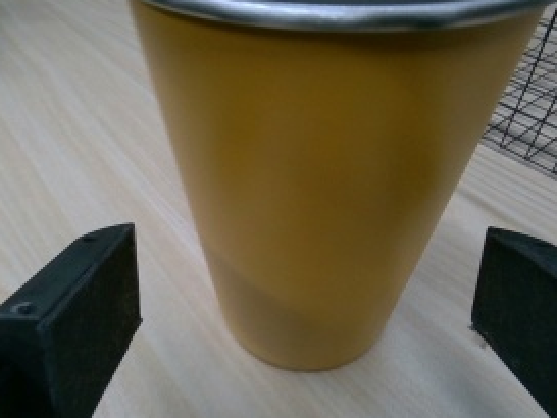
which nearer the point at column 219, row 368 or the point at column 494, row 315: point at column 494, row 315
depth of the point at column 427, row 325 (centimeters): 15.4
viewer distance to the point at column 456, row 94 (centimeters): 7.1
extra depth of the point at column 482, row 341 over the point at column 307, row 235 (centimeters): 5.8
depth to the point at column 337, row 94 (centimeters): 6.6
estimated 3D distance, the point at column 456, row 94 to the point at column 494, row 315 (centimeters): 4.8
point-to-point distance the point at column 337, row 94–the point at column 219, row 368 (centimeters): 10.5
